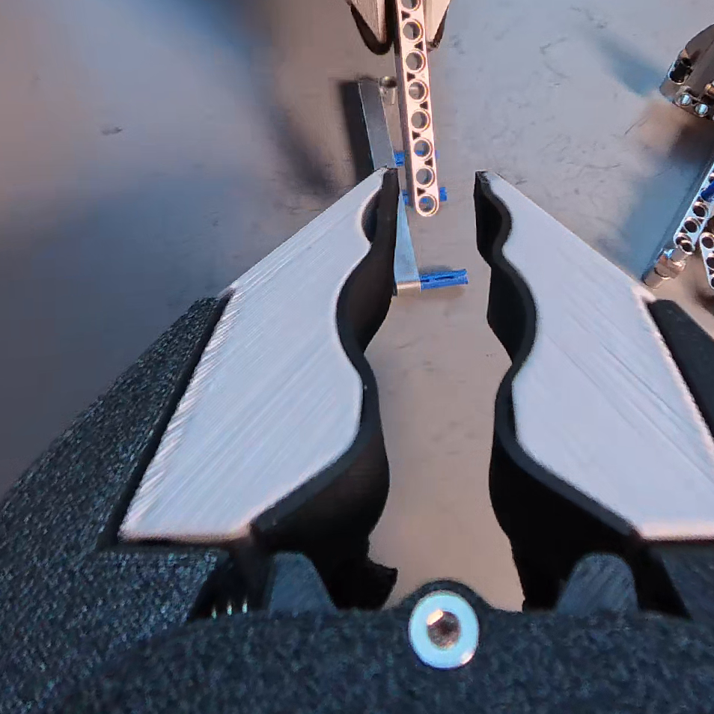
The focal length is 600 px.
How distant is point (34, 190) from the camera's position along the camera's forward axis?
20.0 cm

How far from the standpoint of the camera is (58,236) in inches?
7.70

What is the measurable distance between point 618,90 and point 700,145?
0.04 metres

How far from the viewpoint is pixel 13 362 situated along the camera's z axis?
184mm

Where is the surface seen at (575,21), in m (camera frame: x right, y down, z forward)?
(0.097, -0.149, 0.234)

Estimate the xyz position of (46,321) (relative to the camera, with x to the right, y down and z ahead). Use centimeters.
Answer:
(-8.6, -1.3, 18.8)

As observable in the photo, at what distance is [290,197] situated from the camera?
0.20 m

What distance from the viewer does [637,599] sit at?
66 millimetres

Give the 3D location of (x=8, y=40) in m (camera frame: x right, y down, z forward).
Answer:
(-0.123, -0.115, 0.218)

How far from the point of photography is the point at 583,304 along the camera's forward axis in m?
0.09

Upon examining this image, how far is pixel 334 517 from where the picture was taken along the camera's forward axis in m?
0.07

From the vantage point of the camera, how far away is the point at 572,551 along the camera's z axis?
0.07 metres

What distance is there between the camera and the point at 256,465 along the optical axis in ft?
0.25
